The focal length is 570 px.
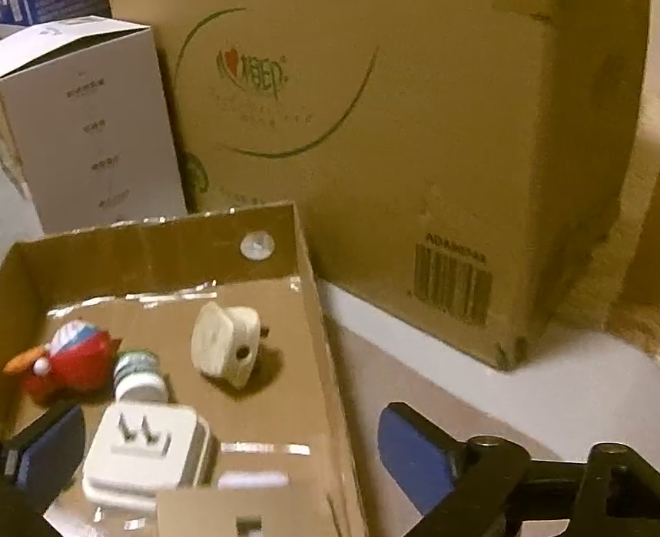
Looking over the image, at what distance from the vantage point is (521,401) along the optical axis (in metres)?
0.331

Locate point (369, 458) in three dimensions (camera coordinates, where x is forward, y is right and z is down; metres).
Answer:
(0.305, 0.024, 0.103)

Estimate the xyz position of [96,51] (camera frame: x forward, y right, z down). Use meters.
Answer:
(0.382, -0.169, -0.164)

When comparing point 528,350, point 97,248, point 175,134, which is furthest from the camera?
point 175,134

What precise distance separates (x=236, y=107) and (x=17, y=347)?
0.230 metres

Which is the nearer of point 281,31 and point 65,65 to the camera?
point 281,31

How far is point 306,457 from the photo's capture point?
0.305m

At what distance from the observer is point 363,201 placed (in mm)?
359

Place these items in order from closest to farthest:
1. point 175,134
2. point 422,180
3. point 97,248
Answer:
1. point 422,180
2. point 97,248
3. point 175,134

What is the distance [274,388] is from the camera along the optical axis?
1.134ft

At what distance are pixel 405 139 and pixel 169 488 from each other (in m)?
0.220

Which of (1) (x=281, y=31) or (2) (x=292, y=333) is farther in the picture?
(2) (x=292, y=333)

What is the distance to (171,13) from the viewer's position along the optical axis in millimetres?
390

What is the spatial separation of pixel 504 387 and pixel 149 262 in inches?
10.18

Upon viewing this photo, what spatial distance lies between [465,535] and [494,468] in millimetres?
21

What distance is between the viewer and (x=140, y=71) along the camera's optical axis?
1.362 feet

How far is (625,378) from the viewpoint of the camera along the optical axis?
338 mm

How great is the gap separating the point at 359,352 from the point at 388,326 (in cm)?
3.2

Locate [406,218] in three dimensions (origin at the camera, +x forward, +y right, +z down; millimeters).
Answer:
(343, 46, -29)

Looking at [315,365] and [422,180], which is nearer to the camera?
[422,180]

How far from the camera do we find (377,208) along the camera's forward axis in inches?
13.99

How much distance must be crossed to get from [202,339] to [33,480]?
0.824 feet

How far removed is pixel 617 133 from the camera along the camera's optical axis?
382mm
